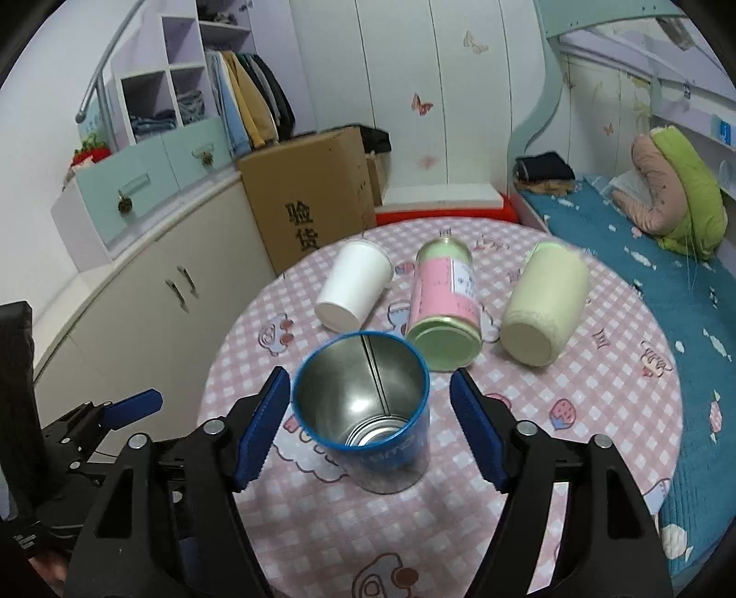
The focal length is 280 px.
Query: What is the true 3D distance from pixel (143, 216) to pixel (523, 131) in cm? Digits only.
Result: 184.6
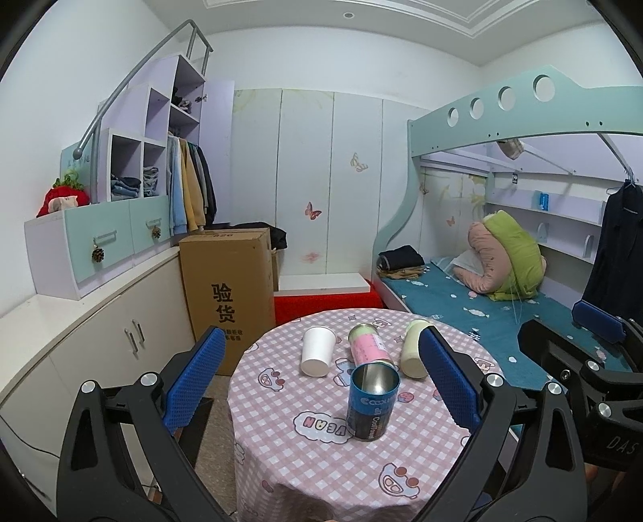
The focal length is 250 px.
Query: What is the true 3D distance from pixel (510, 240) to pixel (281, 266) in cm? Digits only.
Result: 172.4
